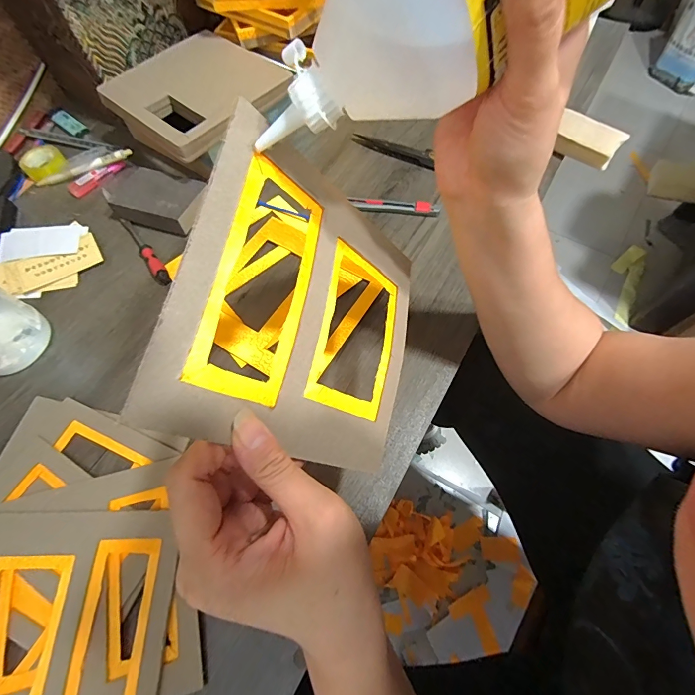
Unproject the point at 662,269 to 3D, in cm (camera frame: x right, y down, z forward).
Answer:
(106.1, -26.2, 126.2)

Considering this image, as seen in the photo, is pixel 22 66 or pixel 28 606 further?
pixel 22 66

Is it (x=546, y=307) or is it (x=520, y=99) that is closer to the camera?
(x=520, y=99)

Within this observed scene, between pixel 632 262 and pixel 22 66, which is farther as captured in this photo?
pixel 632 262

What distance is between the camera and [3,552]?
0.30 meters

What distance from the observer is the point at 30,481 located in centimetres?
33.3

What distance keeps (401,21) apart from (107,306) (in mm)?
410

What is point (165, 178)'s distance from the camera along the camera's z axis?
0.47 meters

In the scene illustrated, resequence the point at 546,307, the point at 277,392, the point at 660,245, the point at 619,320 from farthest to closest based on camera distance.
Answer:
the point at 660,245 → the point at 619,320 → the point at 546,307 → the point at 277,392

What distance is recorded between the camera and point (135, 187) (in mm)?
455

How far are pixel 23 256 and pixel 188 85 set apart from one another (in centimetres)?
28.5

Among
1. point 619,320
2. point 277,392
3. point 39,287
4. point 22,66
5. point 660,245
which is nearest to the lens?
point 277,392

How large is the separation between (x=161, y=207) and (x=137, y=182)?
5.8 cm

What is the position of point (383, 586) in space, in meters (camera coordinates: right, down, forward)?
(0.087, 0.571, 0.897)

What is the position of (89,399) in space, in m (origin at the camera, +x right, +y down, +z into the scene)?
(-0.254, 0.051, 0.369)

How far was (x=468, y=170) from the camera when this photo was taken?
21.3cm

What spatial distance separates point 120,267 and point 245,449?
375mm

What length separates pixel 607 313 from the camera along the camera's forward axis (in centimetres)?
120.0

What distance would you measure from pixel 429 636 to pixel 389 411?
2.807 ft

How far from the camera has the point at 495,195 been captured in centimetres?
21.2

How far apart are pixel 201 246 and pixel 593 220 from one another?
166.7 centimetres

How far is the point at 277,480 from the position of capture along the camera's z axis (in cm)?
16.9

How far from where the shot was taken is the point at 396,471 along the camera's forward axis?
1.102ft
